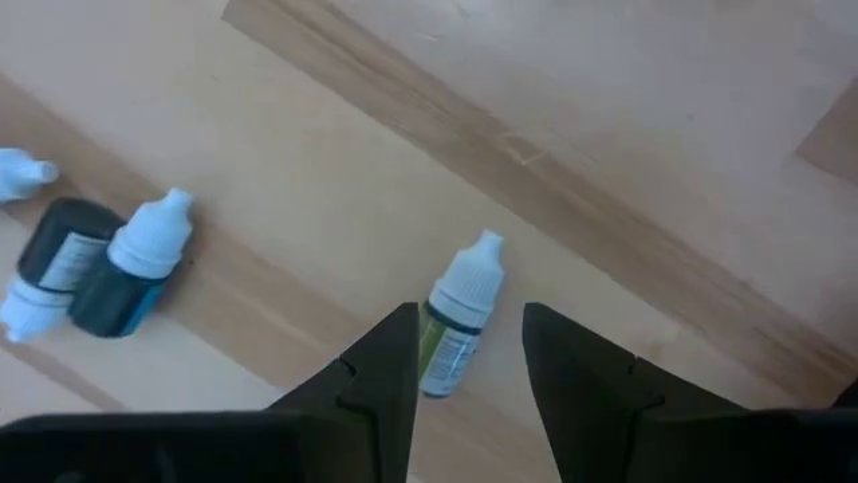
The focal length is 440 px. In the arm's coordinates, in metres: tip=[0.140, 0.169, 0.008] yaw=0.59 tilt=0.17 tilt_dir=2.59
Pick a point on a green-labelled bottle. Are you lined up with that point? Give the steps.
Green-labelled bottle: at (456, 322)
Going straight down, the gripper lands at: (471, 303)
Gap right in the picture ≈ -0.004 m
Gap up in the picture ≈ -0.006 m
Picture right, in the arm's axes = (cos(yaw), sin(yaw)) = (cos(0.59), sin(0.59)) = (0.831, 0.556)
Picture up, in the arm's axes = (-sin(yaw), cos(yaw)) = (-0.556, 0.831)
Move = gap right × picture right + gap up × picture up = -0.004 × (0.831, 0.556) + (-0.006) × (-0.556, 0.831) = (0.000, -0.007) m
Goal = tip + move = (0.140, 0.169) + (0.000, -0.007) = (0.140, 0.162) m
Length of the move = √(0.000² + (-0.007)²) = 0.007 m
Lined up (within 0.02 m)? 0.007 < 0.02, so yes
